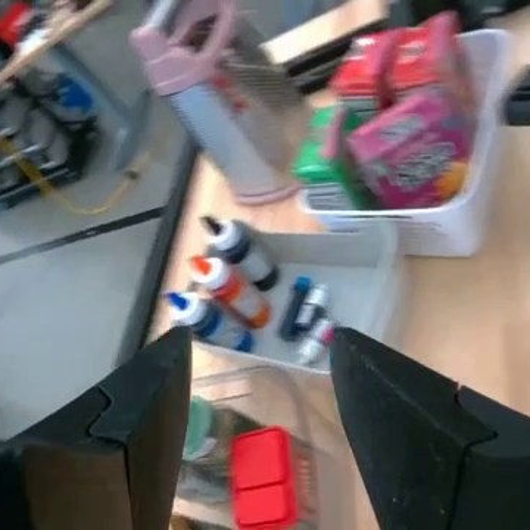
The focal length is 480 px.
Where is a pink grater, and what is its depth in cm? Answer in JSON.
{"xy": [243, 111], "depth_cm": 52.2}
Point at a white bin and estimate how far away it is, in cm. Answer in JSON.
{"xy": [443, 230], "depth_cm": 38.1}
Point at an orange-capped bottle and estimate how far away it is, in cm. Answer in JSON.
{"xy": [227, 286], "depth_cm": 45.3}
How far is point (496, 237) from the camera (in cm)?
40.6
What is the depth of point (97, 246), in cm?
258.0
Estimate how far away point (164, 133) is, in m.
2.83
